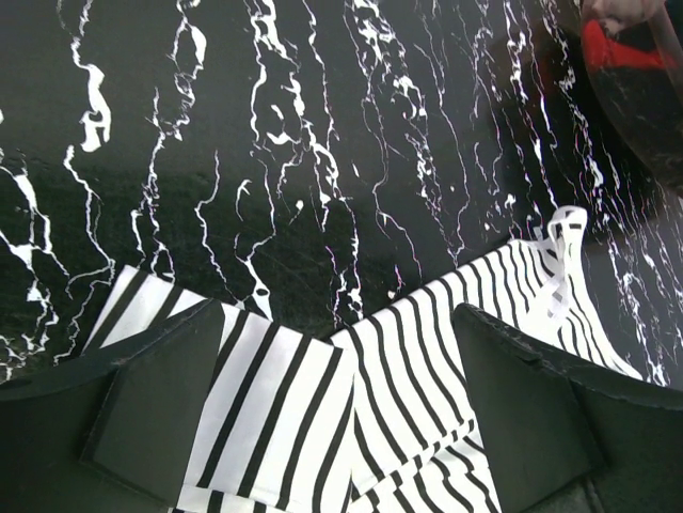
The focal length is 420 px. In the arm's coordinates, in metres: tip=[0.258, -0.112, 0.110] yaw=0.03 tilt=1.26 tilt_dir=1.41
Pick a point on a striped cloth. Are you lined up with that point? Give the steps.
Striped cloth: pixel (314, 446)
Where the gripper would land if lowered vertically: (251, 344)
Offset right in the image ≈ 0.035 m
Offset up in the image ≈ -0.050 m
Image right, in the arm's axes = (cos(yaw), sin(yaw)) = (cos(0.03), sin(0.03)) = (1.000, 0.030)
Image up, in the arm's axes = (-sin(yaw), cos(yaw)) = (-0.030, 1.000)
Move = offset right × image right + offset up × image up = 0.035 × (1.000, 0.030) + (-0.050) × (-0.030, 1.000) = (0.037, -0.049) m
Target = tip + move = (0.258, -0.112) + (0.037, -0.049) = (0.295, -0.161) m
Distance to move = √(0.037² + (-0.049)²) = 0.061 m
Lined up (within 0.02 m)? 0.061 ≥ 0.02, so no
